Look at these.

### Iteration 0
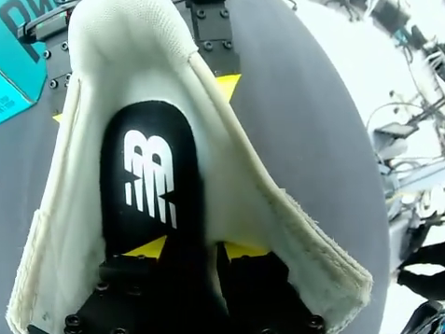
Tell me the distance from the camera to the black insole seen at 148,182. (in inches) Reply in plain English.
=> The distance between the lens and the black insole seen at 148,182 is 4.5 inches.

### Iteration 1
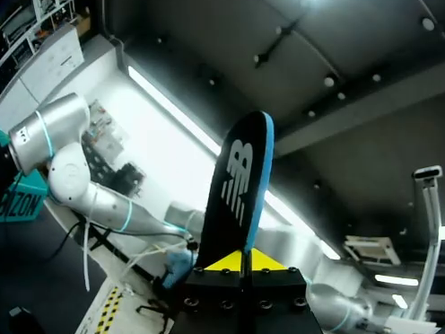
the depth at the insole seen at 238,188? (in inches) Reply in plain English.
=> From the viewpoint of this photo, the insole seen at 238,188 is 5.6 inches away.
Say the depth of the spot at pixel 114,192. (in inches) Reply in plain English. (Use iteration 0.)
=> The spot at pixel 114,192 appears at a camera distance of 4.2 inches.
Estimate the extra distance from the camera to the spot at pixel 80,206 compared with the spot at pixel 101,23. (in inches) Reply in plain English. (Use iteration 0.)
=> The spot at pixel 80,206 is more remote from the camera than the spot at pixel 101,23 by 1.0 inches.
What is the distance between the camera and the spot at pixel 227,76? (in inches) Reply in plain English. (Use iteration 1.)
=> Relative to the camera, the spot at pixel 227,76 sits at a depth of 111.7 inches.
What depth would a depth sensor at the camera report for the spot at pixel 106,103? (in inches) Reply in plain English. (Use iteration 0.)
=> The spot at pixel 106,103 appears at a camera distance of 3.8 inches.
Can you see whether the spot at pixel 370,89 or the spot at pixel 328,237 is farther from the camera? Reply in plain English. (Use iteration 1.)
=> Looking at the spot at pixel 370,89 and the spot at pixel 328,237, the one further back is the spot at pixel 328,237.
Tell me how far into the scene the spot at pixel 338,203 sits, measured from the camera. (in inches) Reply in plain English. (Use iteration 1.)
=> Seen from the camera, the spot at pixel 338,203 lies at a depth of 129.5 inches.
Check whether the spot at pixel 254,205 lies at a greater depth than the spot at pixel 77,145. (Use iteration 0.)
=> yes
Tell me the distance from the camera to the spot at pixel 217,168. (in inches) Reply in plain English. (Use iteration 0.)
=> In camera coordinates, the spot at pixel 217,168 has a depth of 4.2 inches.
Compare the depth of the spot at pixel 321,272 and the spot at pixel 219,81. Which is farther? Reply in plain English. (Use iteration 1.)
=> Comparing the spot at pixel 219,81 and the spot at pixel 321,272, the more distant object is the spot at pixel 321,272.
